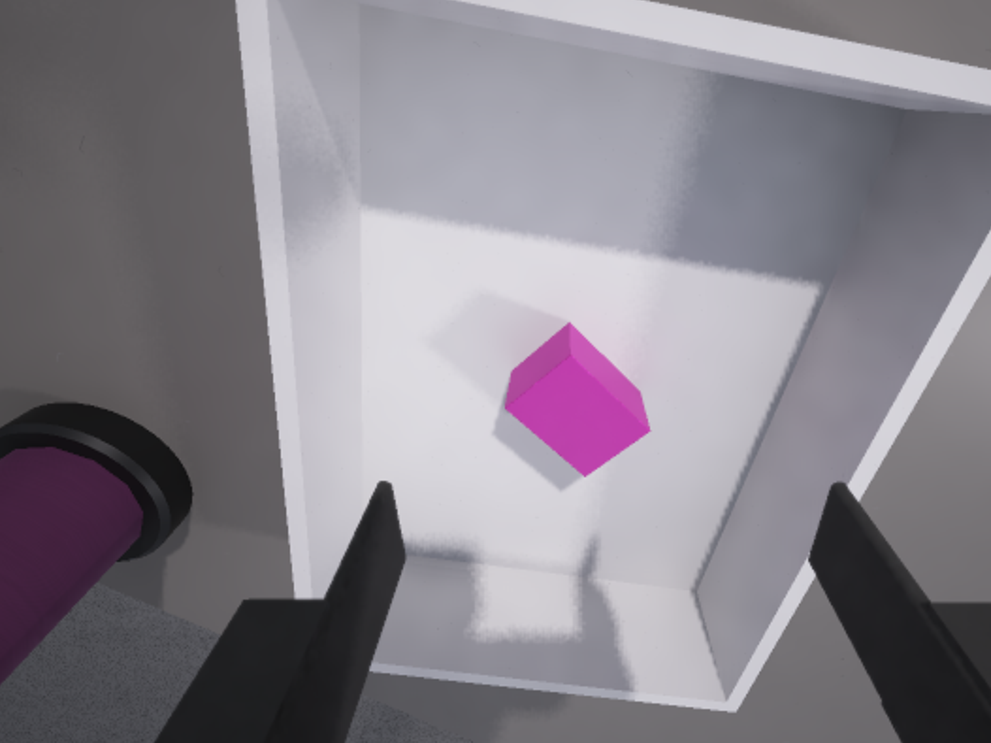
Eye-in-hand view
How far away along the pointing direction is the block from the gripper fingertips in cm? A rough figure will do. 9
State the up/down offset of the bin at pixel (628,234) from the gripper's pointing line in the tool frame. Measure in cm. A rough figure will do. Count up as positive. 3
is the bin on the gripper's right side
Reply YES or NO. YES.
Sideways, where's the spot at pixel (456,334) compared to the fingertips in cm? A rough figure will do. Positive means right. -6
How far ahead of your fingertips is the spot at pixel (266,434), counting only the way the gripper faces in cm? A rough figure will do. 12
What's the lateral misalignment of the spot at pixel (266,434) relative to the jaws in cm? A rough figure will do. Count right as positive. -16
